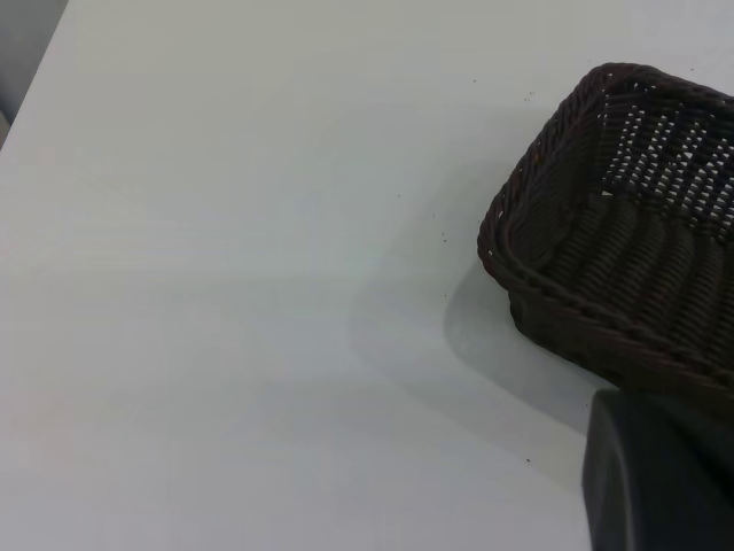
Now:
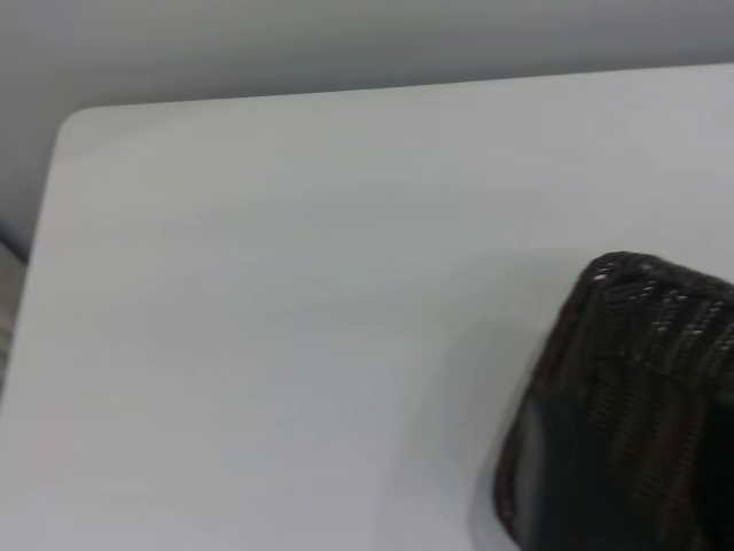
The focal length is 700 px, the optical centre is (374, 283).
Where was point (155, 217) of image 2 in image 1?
[165, 44]
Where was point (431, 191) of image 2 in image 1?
[437, 50]
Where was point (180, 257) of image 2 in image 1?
[186, 78]
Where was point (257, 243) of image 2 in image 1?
[262, 75]
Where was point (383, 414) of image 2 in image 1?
[371, 225]
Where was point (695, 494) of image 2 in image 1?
on the gripper
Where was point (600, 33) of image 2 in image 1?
out of view
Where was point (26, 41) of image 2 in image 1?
out of view
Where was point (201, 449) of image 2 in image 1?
[187, 236]
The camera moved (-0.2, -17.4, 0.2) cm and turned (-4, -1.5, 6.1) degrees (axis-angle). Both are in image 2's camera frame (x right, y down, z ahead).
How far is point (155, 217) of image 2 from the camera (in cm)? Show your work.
Match in image 1: (165, 44)
Lens distortion: small
With the camera's turn undone = (165, 44) rotated by (4, 1.5, -6.1) degrees = (153, 14)
Shift in y = 14 - 217 = -203 px
Pixels from centre = 14 - 283 = -269 px
Depth = (focal length × move down - pixels from centre × move ahead) / shift = (700 × (-17.4) - (-269) × 0.2) / (-203) = (-12180 - (-53.8)) / (-203) = -12126.2 / (-203) = 59.7 cm
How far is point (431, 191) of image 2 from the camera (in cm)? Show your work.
Match in image 1: (437, 50)
Lens distortion: small
With the camera's turn undone = (437, 50) rotated by (4, 1.5, -6.1) degrees = (429, -13)
Shift in y = -13 - 191 = -204 px
Pixels from centre = -13 - 283 = -296 px
Depth = (focal length × move down - pixels from centre × move ahead) / shift = (700 × (-17.4) - (-296) × 0.2) / (-204) = (-12180 - (-59.2)) / (-204) = -12120.8 / (-204) = 59.4 cm
